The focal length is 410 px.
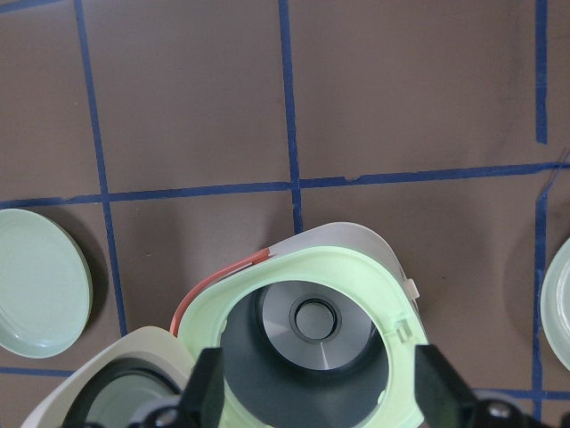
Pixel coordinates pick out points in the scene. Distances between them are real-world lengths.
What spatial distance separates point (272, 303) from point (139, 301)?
209mm

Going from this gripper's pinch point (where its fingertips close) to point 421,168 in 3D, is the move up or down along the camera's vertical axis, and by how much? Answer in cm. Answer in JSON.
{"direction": "up", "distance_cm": 10.3}

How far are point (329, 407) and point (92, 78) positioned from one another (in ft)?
1.455

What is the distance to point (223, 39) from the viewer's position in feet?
1.453

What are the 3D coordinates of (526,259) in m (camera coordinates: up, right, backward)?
(-0.049, 0.237, -0.412)

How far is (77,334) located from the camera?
53.5cm

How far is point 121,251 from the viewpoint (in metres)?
0.516

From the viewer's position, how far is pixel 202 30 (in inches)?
17.58

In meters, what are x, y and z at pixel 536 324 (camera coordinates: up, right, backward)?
(-0.115, 0.252, -0.419)

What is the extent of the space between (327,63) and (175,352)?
30.9 cm

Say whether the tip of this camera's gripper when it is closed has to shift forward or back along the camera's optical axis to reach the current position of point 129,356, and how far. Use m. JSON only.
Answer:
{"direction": "forward", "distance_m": 0.115}

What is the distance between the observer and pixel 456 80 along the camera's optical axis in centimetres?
40.0

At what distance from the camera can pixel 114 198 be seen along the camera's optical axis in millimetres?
505

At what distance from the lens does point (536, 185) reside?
1.310 feet

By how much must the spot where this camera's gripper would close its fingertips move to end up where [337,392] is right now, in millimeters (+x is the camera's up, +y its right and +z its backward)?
(-107, 33, -220)

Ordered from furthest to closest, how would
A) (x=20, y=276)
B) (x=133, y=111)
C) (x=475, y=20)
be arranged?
(x=20, y=276)
(x=133, y=111)
(x=475, y=20)

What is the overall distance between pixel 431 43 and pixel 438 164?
0.387 feet

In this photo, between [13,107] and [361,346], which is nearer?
[361,346]

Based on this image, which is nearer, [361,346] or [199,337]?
[199,337]

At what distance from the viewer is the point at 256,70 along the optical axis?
1.447ft

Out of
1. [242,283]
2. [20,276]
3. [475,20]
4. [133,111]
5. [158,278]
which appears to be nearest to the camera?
[242,283]

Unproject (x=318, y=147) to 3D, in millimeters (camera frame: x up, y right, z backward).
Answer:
(68, 30, -440)

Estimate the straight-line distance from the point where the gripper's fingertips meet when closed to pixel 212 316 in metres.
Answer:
0.174

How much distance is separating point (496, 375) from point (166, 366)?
1.135 feet

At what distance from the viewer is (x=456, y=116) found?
40.6 cm

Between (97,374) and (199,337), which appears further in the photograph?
(199,337)

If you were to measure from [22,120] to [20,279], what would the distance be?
212 millimetres
